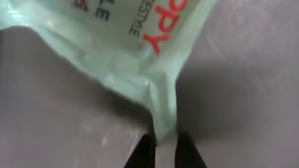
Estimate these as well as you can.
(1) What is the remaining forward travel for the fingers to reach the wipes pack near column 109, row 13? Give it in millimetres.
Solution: About 6 mm.
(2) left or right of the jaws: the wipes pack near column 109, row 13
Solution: Left.
